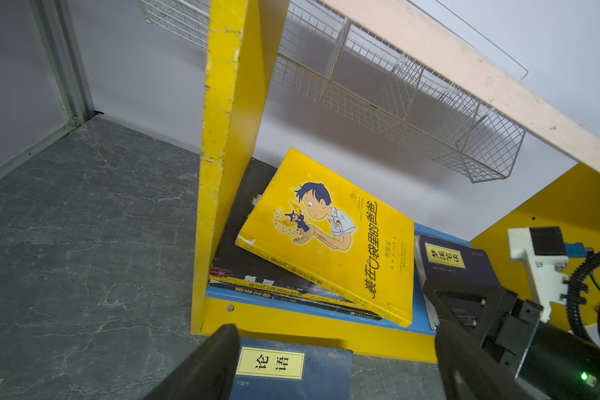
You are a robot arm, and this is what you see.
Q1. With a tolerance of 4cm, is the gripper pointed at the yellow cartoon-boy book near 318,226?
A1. no

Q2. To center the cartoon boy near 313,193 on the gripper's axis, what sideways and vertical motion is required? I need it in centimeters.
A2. 2.3cm to the left / 3.4cm down

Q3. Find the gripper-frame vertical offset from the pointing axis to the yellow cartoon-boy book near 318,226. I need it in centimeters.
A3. 5.7cm down

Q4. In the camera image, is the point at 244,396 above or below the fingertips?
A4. below

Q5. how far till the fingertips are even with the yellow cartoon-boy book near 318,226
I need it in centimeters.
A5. about 17.3cm

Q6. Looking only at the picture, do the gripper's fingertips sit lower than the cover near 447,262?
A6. yes

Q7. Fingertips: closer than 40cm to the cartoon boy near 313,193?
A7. yes

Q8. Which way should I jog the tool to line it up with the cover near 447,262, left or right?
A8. right

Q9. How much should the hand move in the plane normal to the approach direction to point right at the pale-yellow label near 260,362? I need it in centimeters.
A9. 10.1cm to the left / 24.8cm down

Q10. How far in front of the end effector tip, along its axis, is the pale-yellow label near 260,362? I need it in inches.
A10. about 5.5in

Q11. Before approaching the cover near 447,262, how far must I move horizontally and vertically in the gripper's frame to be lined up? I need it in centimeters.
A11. 20.1cm to the right / 17.7cm down

